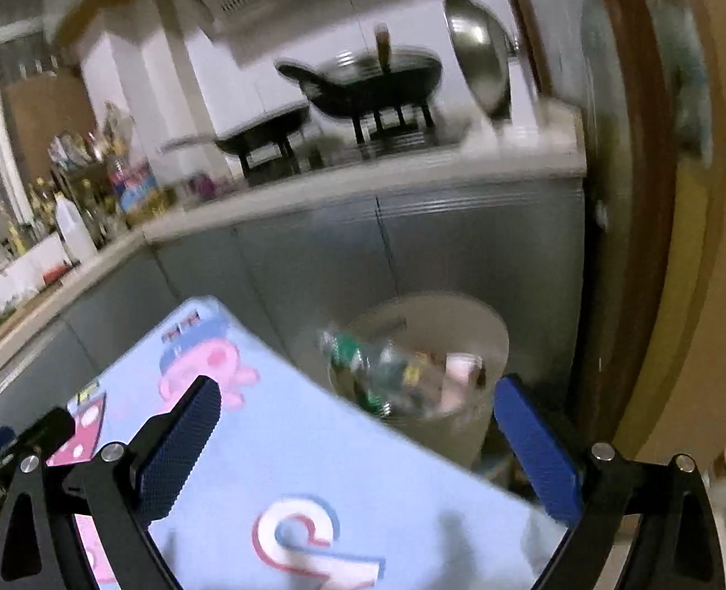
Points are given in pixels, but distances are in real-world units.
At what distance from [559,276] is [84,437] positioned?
31.91 inches

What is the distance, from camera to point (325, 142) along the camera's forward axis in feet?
3.599

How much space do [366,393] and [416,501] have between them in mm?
185

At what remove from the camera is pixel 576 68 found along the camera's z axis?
41.6 centimetres

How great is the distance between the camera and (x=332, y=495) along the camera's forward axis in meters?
0.247

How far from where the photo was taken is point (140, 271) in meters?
0.890

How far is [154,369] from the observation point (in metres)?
0.442

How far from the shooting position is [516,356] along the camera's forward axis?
674 millimetres

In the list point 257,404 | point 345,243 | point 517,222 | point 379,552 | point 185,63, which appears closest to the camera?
point 379,552

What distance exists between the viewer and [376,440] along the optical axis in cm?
28.0

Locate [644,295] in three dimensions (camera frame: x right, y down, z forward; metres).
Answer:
(0.331, 0.003, 0.303)

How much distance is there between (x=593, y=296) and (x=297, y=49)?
44.07 inches

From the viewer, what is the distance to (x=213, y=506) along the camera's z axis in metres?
0.250

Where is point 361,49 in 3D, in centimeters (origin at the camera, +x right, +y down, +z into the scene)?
(0.0, -76.3, 87.4)

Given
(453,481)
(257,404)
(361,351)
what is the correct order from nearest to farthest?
(453,481) < (257,404) < (361,351)

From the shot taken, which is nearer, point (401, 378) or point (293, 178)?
point (401, 378)

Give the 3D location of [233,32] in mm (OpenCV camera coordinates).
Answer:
(-429, -879, 838)

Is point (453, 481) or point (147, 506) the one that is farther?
point (453, 481)

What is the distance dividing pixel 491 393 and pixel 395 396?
132 millimetres

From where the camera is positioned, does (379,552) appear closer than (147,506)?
No

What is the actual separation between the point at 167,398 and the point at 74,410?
0.769 ft

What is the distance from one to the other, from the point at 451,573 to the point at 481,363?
0.301 m

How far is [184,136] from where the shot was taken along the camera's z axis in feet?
3.821
